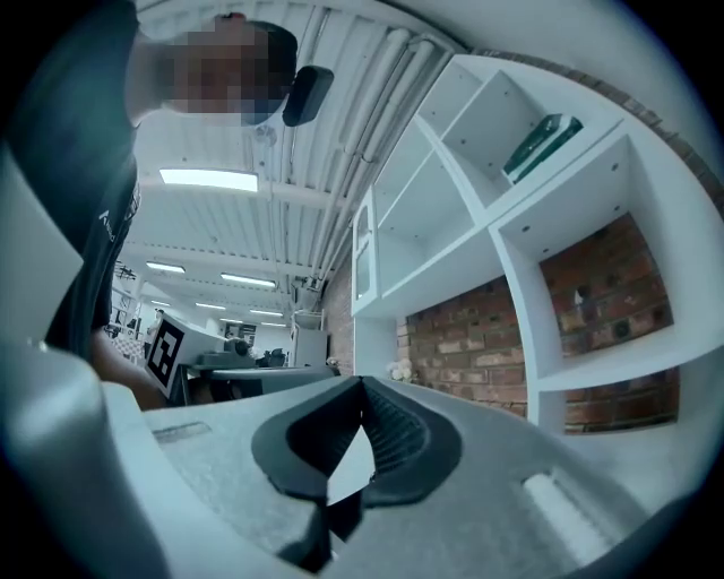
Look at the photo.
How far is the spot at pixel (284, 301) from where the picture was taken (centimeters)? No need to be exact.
Estimated at 470 centimeters.
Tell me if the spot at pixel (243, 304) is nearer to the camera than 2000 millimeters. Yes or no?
no
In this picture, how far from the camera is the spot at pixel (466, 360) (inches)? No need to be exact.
It's 19 inches away.
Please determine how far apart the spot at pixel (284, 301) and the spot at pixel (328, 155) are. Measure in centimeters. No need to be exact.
approx 396 centimeters
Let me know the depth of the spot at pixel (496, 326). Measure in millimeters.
It's 418 millimeters away.
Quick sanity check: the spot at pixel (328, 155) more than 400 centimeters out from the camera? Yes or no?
no
